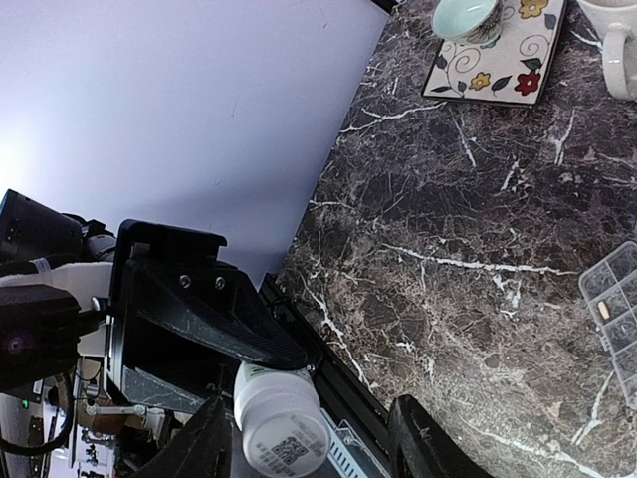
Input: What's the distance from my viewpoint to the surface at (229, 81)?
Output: Depth: 24.4 in.
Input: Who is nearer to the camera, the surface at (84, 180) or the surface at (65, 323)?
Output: The surface at (65, 323) is nearer.
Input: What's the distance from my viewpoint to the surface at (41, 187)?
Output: The depth is 20.3 in.
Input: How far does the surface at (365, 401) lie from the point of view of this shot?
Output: Roughly 16.3 in from the viewpoint.
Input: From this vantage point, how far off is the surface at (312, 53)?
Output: Depth: 26.4 in.
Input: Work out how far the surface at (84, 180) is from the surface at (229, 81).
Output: Somewhere around 13.7 in.
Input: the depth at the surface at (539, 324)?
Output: The surface at (539, 324) sits about 10.4 in away.
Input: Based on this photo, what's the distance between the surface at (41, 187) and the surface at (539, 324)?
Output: They're about 31.5 in apart.
